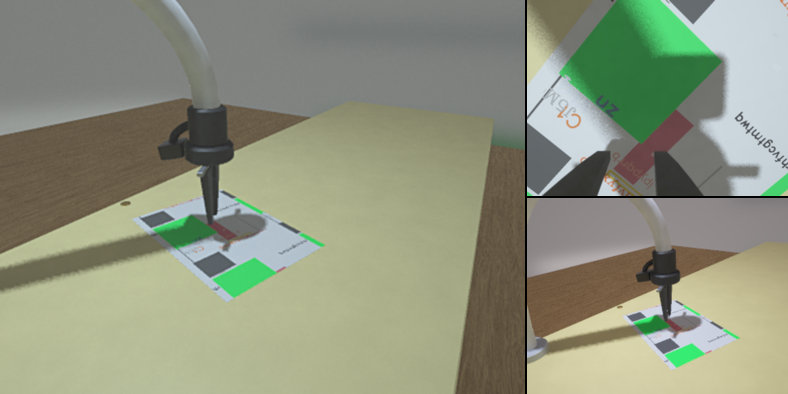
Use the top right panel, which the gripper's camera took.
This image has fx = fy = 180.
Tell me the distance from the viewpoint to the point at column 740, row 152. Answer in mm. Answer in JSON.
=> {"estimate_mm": 150}
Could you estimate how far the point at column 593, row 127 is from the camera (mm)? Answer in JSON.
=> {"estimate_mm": 142}
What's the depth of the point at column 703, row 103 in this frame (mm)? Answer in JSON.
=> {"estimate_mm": 141}
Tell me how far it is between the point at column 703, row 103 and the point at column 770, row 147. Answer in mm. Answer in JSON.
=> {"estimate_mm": 65}
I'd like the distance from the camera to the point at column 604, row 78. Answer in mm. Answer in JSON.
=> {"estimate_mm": 135}
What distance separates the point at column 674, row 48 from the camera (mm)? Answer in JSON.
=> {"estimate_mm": 133}
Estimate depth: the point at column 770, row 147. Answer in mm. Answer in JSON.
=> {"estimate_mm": 150}
